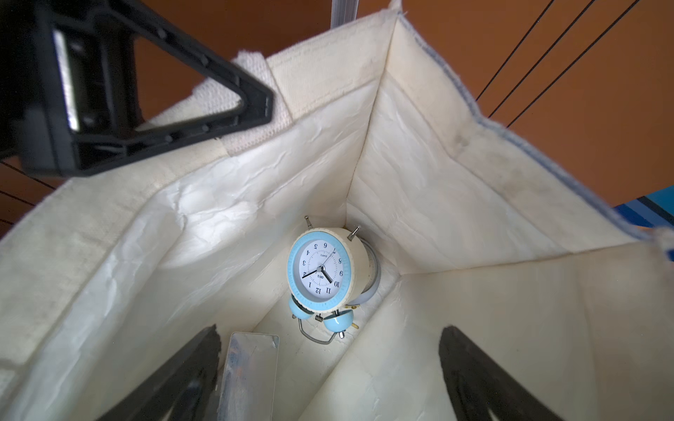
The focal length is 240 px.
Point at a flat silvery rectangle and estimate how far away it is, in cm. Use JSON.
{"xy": [251, 372], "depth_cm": 26.9}
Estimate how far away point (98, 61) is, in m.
0.08
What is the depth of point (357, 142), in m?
0.18
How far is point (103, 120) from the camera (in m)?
0.09
